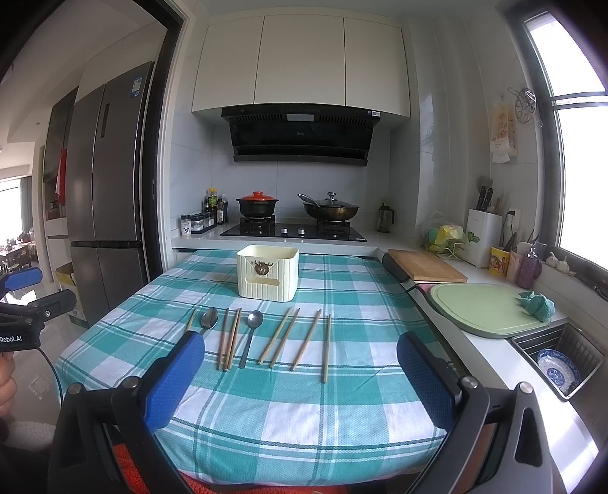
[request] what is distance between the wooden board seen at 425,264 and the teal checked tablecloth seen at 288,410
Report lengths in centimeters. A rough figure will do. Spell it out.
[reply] seventy centimetres
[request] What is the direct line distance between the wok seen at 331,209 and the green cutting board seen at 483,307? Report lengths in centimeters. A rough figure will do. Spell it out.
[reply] ninety centimetres
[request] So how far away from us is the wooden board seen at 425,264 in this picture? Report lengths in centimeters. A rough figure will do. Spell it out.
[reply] seventy-seven centimetres
